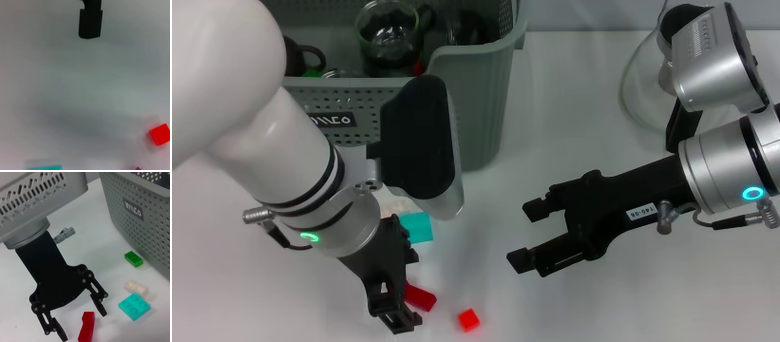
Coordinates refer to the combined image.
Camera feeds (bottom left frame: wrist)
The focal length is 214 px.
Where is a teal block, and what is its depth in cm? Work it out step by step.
Location: (134, 306)
Edges: (126, 314), (142, 298)
Apparent size = sqrt((142 - 126)^2 + (314 - 298)^2) = 23 px
Real size ≈ 3.3 cm
Depth = focal length * real size / apparent size = 214 * 3.3 / 23 = 30.7 cm
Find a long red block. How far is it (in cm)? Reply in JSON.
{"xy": [86, 327], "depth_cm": 30.5}
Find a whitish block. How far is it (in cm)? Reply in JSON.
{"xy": [136, 286], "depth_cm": 32.9}
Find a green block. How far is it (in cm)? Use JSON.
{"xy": [133, 258], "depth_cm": 36.9}
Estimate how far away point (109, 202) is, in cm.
41.9
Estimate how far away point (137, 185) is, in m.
0.264
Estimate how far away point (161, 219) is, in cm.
25.4
